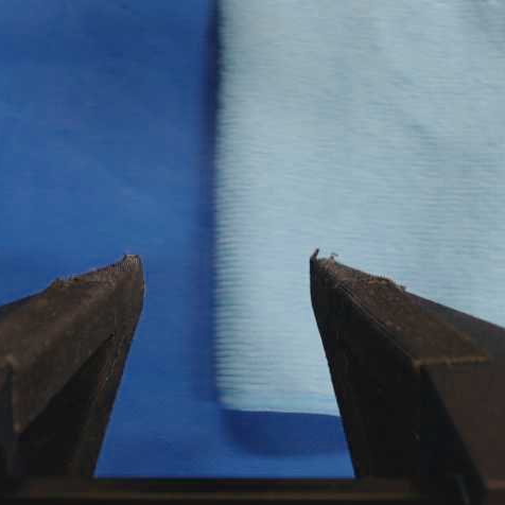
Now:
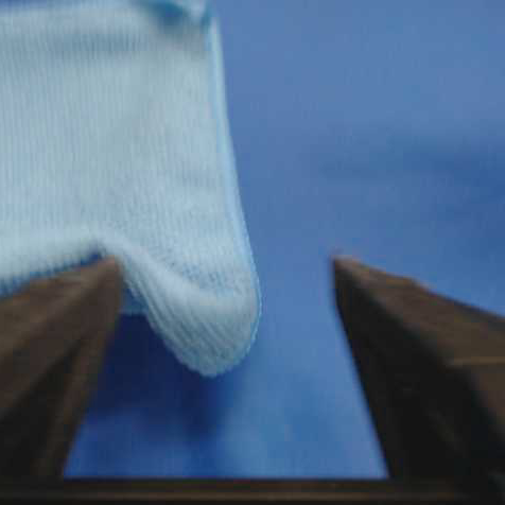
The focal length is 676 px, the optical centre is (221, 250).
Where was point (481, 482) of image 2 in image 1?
on the gripper
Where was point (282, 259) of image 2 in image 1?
out of view
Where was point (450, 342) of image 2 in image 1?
on the gripper
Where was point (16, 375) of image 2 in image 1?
on the gripper
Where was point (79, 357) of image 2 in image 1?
on the gripper
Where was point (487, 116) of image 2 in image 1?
out of view
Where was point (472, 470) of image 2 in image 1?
on the gripper
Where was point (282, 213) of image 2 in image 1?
out of view
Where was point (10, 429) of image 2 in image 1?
on the gripper
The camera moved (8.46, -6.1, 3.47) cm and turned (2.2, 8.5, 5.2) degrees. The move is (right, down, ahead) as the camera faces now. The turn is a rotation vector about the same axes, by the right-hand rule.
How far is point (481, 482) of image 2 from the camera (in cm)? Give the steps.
Match in image 1: it moves with the camera, so can't triangulate
Estimated depth ≈ 8.7 cm
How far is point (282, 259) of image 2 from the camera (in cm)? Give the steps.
Match in image 1: out of view, so can't triangulate
Estimated depth ≈ 21.8 cm
